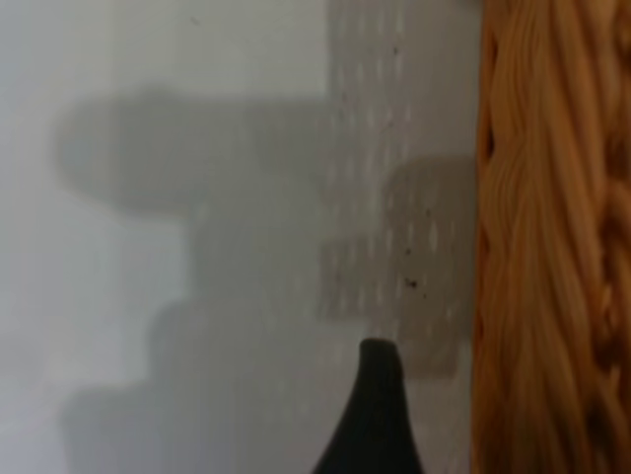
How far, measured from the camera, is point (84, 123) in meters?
0.16

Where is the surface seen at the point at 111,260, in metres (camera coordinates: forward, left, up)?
(0.160, 0.055, -0.004)

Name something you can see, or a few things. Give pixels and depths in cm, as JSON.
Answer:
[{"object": "table", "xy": [197, 247], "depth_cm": 16.3}]

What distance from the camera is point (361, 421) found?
93 millimetres

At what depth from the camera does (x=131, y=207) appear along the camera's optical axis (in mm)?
160

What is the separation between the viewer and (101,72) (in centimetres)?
15.8

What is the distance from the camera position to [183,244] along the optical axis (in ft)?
0.53

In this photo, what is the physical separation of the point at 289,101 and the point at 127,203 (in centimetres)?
5.1

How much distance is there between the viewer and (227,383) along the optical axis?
0.17 meters

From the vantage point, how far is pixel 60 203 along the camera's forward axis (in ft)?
0.52

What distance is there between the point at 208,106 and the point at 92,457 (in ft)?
0.32

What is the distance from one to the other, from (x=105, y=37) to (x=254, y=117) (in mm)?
43

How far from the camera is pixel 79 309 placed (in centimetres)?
15.9

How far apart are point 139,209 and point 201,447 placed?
0.218 ft

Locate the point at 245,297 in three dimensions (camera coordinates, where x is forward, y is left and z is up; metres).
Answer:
(0.166, 0.021, -0.015)
